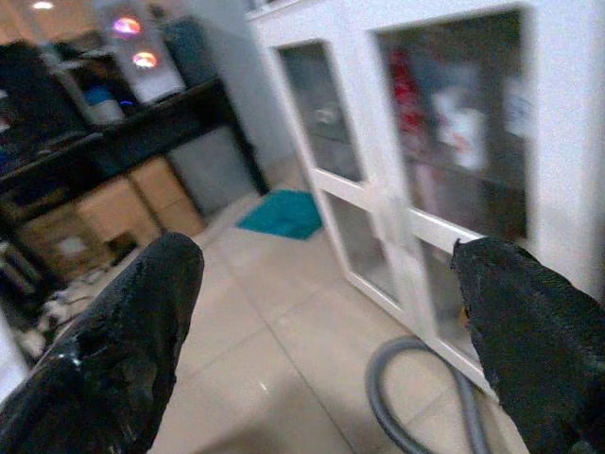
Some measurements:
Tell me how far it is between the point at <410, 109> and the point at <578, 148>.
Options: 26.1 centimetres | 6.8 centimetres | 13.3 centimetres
26.1 centimetres
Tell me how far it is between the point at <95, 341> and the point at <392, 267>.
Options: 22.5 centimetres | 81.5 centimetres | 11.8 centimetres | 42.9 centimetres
81.5 centimetres
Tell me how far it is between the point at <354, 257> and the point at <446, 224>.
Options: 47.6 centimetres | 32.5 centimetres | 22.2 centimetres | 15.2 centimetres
47.6 centimetres
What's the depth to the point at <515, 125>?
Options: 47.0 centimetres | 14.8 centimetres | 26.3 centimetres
47.0 centimetres
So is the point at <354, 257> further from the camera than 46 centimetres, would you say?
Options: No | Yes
Yes
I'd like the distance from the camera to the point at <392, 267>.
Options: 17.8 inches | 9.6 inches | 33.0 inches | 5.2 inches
33.0 inches
